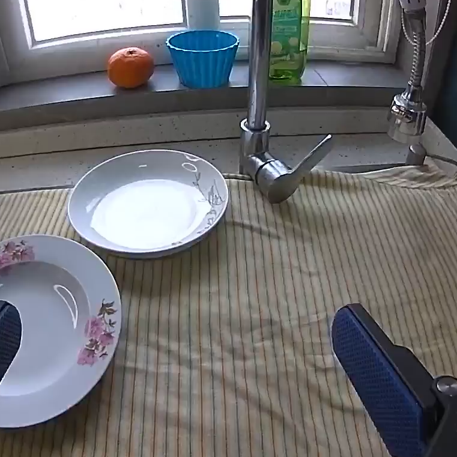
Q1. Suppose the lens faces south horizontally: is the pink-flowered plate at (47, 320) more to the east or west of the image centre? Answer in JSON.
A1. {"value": "east"}

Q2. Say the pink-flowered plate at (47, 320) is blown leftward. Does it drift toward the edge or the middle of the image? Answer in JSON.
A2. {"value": "the edge"}

